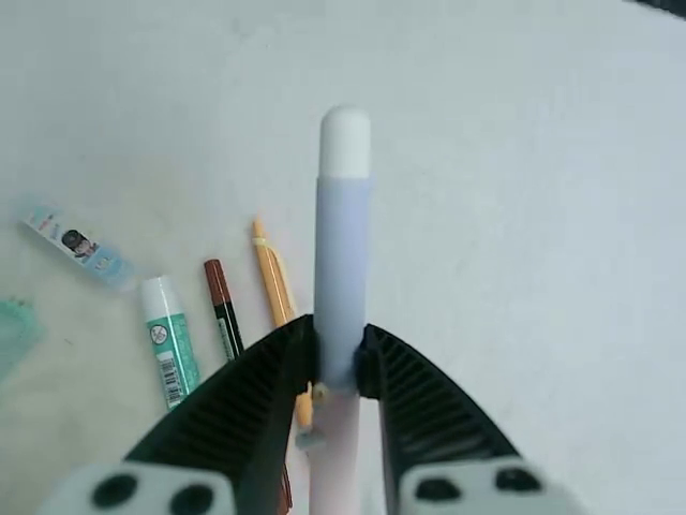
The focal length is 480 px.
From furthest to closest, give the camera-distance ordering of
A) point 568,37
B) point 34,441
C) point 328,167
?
point 568,37, point 34,441, point 328,167

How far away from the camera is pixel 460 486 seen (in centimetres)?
7.5

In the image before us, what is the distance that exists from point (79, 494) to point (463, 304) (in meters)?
0.245

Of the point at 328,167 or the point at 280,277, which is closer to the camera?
the point at 328,167

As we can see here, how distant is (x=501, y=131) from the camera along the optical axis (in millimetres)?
309

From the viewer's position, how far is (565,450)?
0.944ft

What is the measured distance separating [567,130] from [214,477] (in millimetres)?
311

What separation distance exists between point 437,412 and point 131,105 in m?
0.261

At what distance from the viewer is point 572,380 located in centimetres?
29.4

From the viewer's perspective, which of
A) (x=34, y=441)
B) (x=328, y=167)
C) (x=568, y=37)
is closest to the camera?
(x=328, y=167)

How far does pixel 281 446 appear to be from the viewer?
0.104 meters

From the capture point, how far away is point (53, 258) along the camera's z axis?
0.263m

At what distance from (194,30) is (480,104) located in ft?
0.593

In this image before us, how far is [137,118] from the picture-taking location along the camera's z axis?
27.8 cm

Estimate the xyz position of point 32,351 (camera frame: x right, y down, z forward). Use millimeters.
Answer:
(-170, 49, 256)

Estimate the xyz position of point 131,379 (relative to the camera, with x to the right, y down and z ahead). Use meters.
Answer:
(-0.120, 0.065, 0.261)

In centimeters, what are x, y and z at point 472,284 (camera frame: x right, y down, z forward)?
(7.2, 1.6, 29.4)

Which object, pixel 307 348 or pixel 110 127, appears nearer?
pixel 307 348

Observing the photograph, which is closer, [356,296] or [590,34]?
[356,296]

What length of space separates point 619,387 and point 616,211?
11.1 cm

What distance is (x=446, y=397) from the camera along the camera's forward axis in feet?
0.333

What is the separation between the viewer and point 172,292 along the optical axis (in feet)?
0.870
